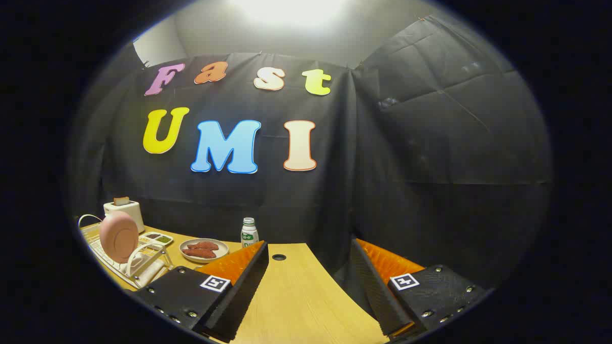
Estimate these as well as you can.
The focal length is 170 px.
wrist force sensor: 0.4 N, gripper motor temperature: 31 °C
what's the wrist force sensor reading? the wrist force sensor reads 0.4 N.
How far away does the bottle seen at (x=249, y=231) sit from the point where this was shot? 47.8 cm
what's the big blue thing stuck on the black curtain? a letter m
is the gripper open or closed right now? it's open
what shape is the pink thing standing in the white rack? round
